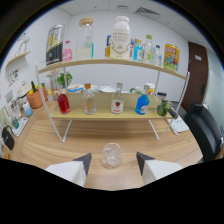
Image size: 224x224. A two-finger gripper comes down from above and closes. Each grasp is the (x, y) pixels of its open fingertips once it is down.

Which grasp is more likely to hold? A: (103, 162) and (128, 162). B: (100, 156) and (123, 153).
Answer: B

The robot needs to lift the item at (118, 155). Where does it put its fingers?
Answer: [[99, 155], [124, 157]]

